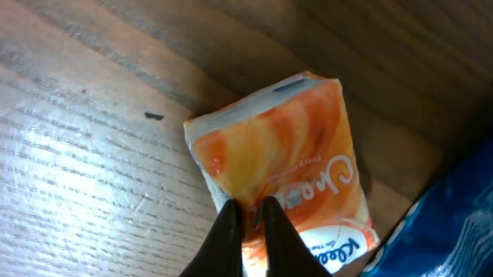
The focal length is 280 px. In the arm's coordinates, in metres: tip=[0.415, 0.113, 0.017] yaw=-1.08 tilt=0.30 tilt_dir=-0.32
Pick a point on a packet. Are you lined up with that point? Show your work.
Packet: at (271, 147)
Where the gripper would land: (244, 222)
Offset right in the picture ≈ 0.008 m
Offset up in the picture ≈ 0.026 m
Picture right, in the arm's axes = (cos(yaw), sin(yaw)) = (cos(-1.08), sin(-1.08)) = (0.471, -0.882)
Picture up, in the arm's axes = (-sin(yaw), cos(yaw)) = (0.882, 0.471)
Move = offset right * picture right + offset up * picture up = 0.008 * (0.471, -0.882) + 0.026 * (0.882, 0.471) = (0.027, 0.005) m
New position = tip + move = (0.415, 0.113) + (0.027, 0.005) = (0.442, 0.118) m
Distance to move = sqrt(0.027^2 + 0.005^2) = 0.027 m
Lined up (within 0.02 m)? 0.027 >= 0.02, so no
